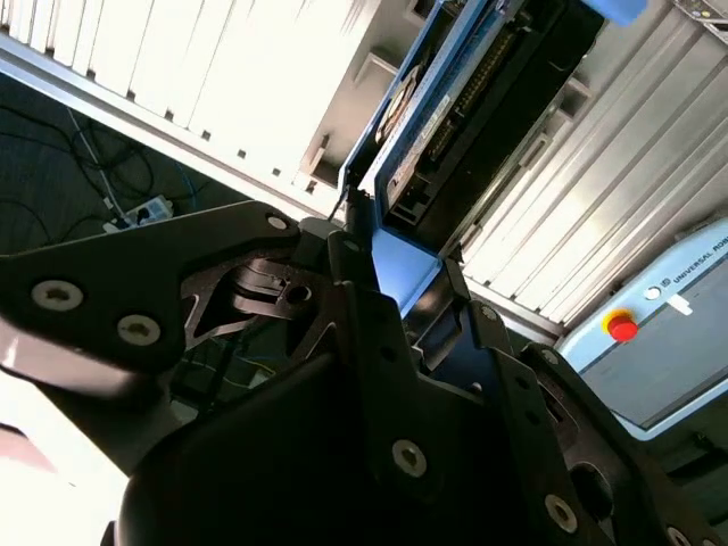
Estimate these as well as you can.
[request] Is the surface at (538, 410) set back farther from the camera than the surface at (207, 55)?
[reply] no
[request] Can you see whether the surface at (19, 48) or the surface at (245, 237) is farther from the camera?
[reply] the surface at (19, 48)
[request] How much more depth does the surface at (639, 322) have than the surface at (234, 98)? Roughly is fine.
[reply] ~8 cm
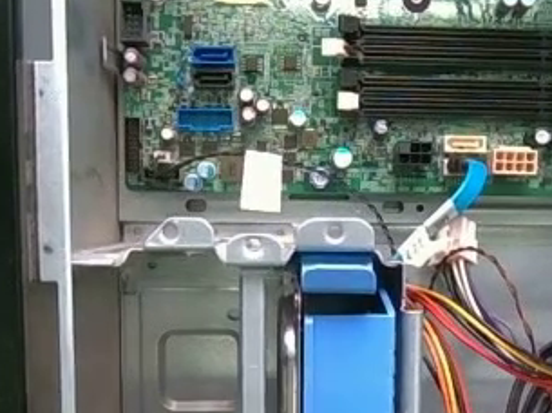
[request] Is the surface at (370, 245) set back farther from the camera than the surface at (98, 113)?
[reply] no
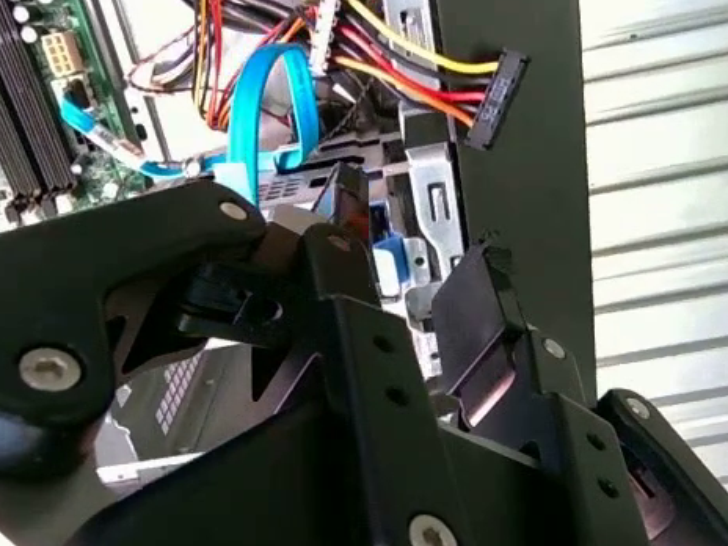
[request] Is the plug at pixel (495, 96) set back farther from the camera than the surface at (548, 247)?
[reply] no
